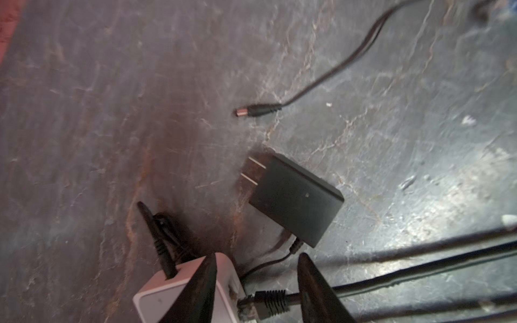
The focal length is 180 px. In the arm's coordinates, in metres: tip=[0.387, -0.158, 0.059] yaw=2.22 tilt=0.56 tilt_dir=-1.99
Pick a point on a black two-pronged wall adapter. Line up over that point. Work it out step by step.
Black two-pronged wall adapter: pixel (297, 199)
Where the gripper would land: (273, 231)
Gap right in the picture ≈ 0.020 m
Gap up in the picture ≈ 0.029 m
Picture right, in the arm's axes = (cos(yaw), sin(yaw)) = (cos(2.22), sin(2.22)) = (-0.605, 0.797)
Picture up, in the arm's axes = (-sin(yaw), cos(yaw)) = (-0.797, -0.605)
Move = gap right × picture right + gap up × picture up = 0.020 × (-0.605, 0.797) + 0.029 × (-0.797, -0.605) = (-0.035, -0.002) m
Target = tip + move = (0.387, -0.158) + (-0.035, -0.002) = (0.352, -0.160) m
Length of the move = √((-0.035)² + (-0.002)²) = 0.035 m
Already lined up (within 0.02 m)? 0.035 ≥ 0.02, so no
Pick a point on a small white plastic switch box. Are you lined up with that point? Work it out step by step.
Small white plastic switch box: pixel (165, 293)
Where the gripper would land: (273, 231)
Gap right in the picture ≈ -0.070 m
Gap up in the picture ≈ -0.034 m
Picture right, in the arm's axes = (cos(yaw), sin(yaw)) = (cos(2.22), sin(2.22)) = (-0.605, 0.797)
Picture up, in the arm's axes = (-sin(yaw), cos(yaw)) = (-0.797, -0.605)
Move = gap right × picture right + gap up × picture up = -0.070 × (-0.605, 0.797) + (-0.034) × (-0.797, -0.605) = (0.069, -0.035) m
Target = tip + move = (0.387, -0.158) + (0.069, -0.035) = (0.456, -0.193) m
Length of the move = √(0.069² + (-0.035)²) = 0.077 m
Lined up (within 0.02 m)? 0.077 ≥ 0.02, so no
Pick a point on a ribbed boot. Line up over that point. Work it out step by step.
Ribbed boot: pixel (265, 302)
Where the gripper would land: (273, 231)
Gap right in the picture ≈ -0.002 m
Gap up in the picture ≈ -0.037 m
Picture right, in the arm's axes = (cos(yaw), sin(yaw)) = (cos(2.22), sin(2.22)) = (-0.605, 0.797)
Picture up, in the arm's axes = (-sin(yaw), cos(yaw)) = (-0.797, -0.605)
Move = gap right × picture right + gap up × picture up = -0.002 × (-0.605, 0.797) + (-0.037) × (-0.797, -0.605) = (0.031, 0.021) m
Target = tip + move = (0.387, -0.158) + (0.031, 0.021) = (0.418, -0.137) m
Length of the move = √(0.031² + 0.021²) = 0.037 m
Already lined up (within 0.02 m)? 0.037 ≥ 0.02, so no
